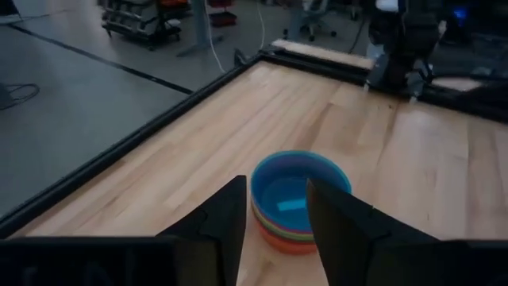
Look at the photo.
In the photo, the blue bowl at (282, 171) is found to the right of the gripper.
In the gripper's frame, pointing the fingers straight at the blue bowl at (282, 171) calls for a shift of 2.7cm to the right and 10.2cm down.
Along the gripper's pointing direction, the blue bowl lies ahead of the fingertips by 22.8cm.
